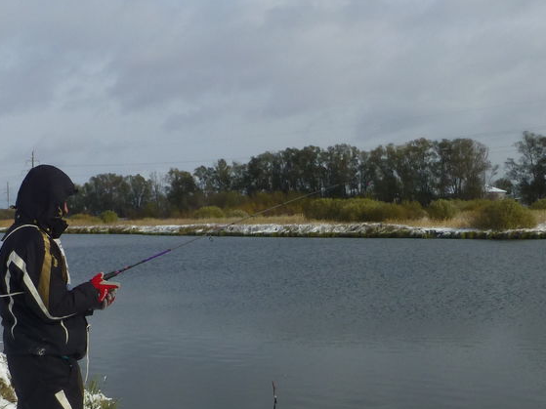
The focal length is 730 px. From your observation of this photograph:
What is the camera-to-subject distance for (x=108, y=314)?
20368 millimetres

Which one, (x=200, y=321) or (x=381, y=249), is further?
(x=381, y=249)

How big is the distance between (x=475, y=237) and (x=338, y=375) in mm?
38430

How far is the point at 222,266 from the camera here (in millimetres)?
34198

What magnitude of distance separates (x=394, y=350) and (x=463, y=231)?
3838cm

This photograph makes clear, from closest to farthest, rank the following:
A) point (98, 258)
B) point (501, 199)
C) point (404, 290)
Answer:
point (404, 290)
point (98, 258)
point (501, 199)

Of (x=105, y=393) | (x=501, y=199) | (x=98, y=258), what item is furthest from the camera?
(x=501, y=199)

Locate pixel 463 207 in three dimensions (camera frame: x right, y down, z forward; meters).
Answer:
(14.97, 0.37, 60.53)

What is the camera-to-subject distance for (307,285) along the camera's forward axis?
2596cm

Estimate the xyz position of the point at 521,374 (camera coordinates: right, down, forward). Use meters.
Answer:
(4.22, 2.95, 13.00)

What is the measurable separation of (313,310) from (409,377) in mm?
7499

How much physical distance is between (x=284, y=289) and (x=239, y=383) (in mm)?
12564

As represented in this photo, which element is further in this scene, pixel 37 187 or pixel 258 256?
pixel 258 256

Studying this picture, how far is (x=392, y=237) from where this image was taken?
53.8 m

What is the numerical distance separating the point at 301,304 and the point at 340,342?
566cm

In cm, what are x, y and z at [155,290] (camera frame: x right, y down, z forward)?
(-419, 309, 2575)

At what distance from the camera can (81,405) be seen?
13.2ft

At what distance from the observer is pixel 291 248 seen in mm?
46208

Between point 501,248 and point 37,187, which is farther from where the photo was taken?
point 501,248

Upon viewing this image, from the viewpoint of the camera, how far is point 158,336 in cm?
1689

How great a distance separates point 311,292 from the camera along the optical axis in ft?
79.0

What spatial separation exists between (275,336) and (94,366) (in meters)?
4.45

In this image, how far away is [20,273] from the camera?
3773mm
